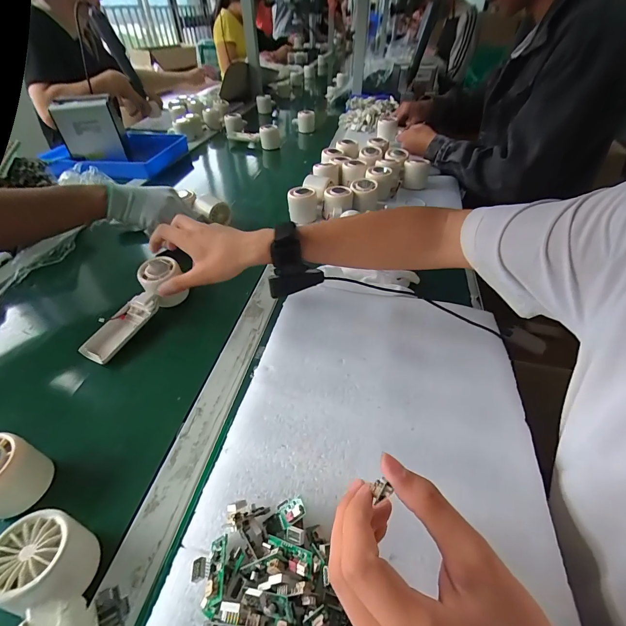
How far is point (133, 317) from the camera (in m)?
0.432
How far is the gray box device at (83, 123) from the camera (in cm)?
82.4
